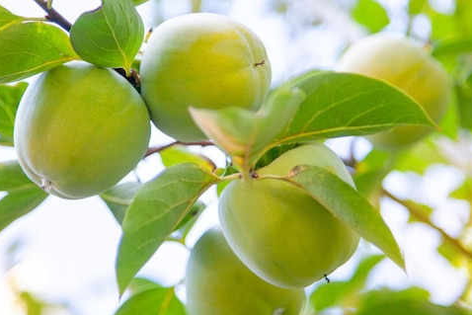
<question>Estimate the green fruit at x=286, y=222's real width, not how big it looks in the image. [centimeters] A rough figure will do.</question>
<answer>6 centimeters.</answer>
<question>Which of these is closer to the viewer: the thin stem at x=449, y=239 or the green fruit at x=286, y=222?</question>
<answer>The green fruit.</answer>
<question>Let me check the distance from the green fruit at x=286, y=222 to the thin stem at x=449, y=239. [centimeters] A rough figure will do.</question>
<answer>29 centimeters.</answer>
